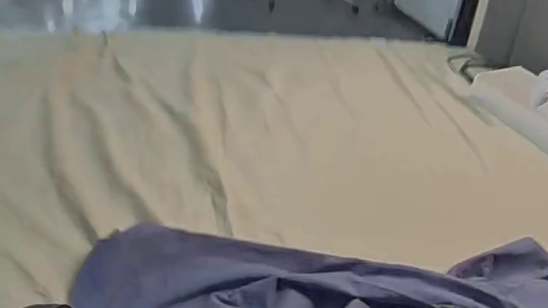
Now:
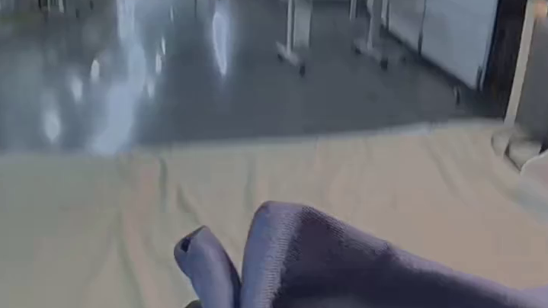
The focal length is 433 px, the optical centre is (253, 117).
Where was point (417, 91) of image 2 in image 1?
[385, 40]
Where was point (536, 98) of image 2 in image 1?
[497, 27]
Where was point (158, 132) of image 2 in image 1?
hidden
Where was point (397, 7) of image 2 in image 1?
out of view
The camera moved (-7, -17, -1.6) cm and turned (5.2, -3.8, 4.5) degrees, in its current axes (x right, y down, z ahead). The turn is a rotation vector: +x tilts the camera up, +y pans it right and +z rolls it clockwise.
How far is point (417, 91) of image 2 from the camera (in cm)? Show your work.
In image 1: (385, 40)
Lens distortion: too large to triangulate
Depth by eye: about 289.1 cm
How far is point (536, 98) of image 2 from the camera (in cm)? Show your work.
In image 1: (497, 27)
Lens distortion: too large to triangulate
Depth by eye: about 109.5 cm
